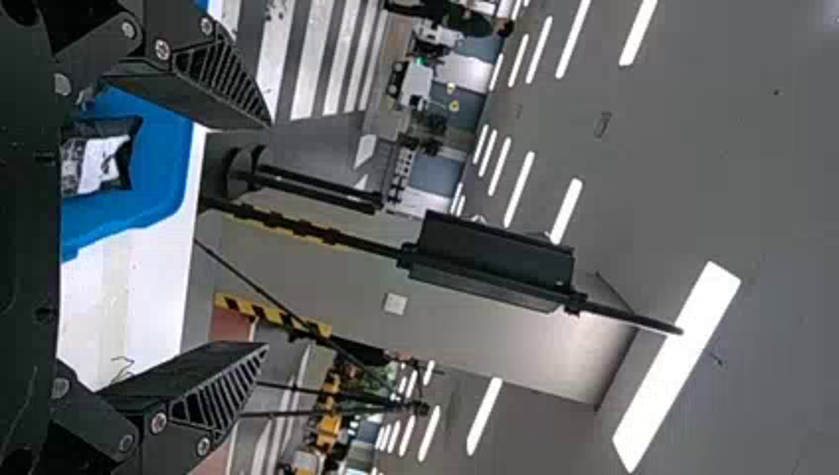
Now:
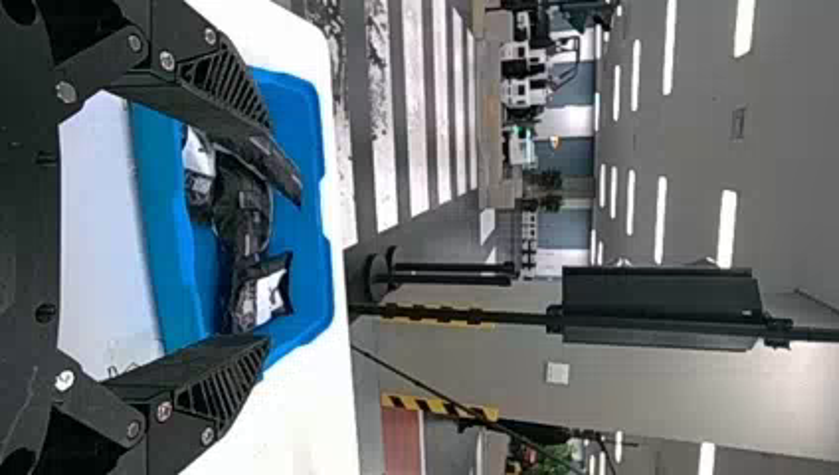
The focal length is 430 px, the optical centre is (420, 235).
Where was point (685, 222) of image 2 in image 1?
[537, 197]
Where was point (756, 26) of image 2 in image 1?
[643, 45]
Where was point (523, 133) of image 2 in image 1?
[424, 69]
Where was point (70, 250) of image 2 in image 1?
out of view
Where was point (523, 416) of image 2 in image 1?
[353, 336]
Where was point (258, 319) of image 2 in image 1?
[81, 187]
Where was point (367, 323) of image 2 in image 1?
[215, 219]
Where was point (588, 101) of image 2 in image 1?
[491, 59]
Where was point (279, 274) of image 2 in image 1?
[120, 140]
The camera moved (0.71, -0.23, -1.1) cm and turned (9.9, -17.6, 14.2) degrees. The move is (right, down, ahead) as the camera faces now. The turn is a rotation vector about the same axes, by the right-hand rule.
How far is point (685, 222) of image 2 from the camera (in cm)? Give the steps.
In image 1: (537, 197)
Lens distortion: small
Without the rotation = (537, 197) rotated by (-9.9, 17.6, -14.2) degrees = (689, 222)
Shift in x = 689 - 685 = 4 px, too small to triangulate
Estimated depth ≈ 504.4 cm
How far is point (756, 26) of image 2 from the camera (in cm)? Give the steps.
In image 1: (643, 45)
Lens distortion: small
Without the rotation = (643, 45) rotated by (-9.9, 17.6, -14.2) degrees = (761, 26)
Shift in x = 761 - 756 = 5 px, too small to triangulate
Estimated depth ≈ 353.3 cm
